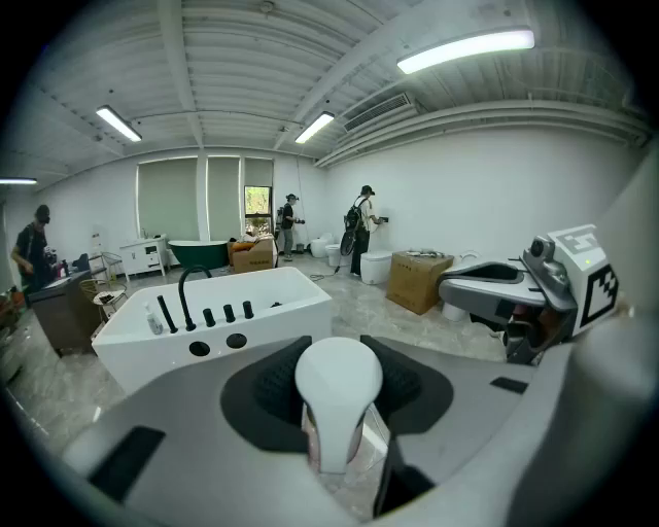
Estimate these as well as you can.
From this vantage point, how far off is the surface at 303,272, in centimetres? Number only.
296.6
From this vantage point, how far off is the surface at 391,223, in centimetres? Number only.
275.5
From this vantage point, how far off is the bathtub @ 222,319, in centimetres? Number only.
67.8
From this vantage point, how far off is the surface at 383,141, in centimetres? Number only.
242.7
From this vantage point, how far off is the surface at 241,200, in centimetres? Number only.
337.9
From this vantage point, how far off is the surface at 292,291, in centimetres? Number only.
140.1
